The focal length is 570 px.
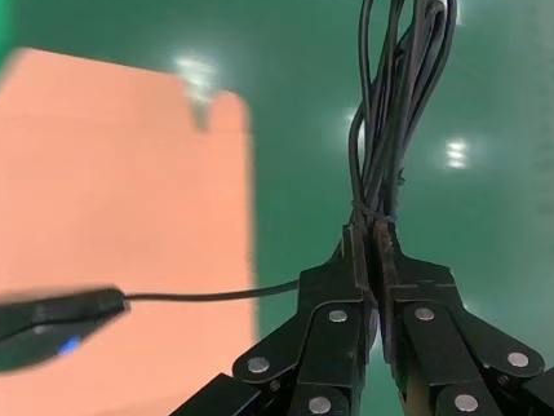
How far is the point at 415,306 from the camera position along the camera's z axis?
116 millimetres

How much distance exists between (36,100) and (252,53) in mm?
283

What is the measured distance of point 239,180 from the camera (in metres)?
0.586

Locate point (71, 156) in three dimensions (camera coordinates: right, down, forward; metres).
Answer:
(-0.161, -0.040, 0.469)

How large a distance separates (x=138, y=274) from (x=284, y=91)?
1.039 feet

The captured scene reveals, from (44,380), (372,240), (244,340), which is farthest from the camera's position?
(244,340)

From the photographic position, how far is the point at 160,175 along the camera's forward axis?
1.708ft

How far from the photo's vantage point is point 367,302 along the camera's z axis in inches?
4.96

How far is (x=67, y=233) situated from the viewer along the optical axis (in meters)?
0.457

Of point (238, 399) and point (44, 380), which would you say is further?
point (44, 380)

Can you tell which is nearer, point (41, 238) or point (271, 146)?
point (41, 238)

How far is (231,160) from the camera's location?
581 millimetres

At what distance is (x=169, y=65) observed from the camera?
0.597m

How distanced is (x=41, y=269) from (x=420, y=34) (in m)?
0.369

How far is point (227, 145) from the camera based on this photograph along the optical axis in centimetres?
58.0

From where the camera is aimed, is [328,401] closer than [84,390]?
Yes

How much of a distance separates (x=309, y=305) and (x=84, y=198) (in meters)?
0.384

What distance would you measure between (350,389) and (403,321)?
23 millimetres

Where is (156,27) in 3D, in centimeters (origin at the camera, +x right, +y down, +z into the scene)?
(-11.9, -18.1, 59.4)

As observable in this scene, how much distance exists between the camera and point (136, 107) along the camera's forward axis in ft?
1.691

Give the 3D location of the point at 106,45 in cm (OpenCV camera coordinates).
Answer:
(-15.7, -15.0, 55.1)

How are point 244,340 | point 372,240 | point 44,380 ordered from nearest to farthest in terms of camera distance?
point 372,240 < point 44,380 < point 244,340

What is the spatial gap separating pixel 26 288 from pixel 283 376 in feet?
1.246
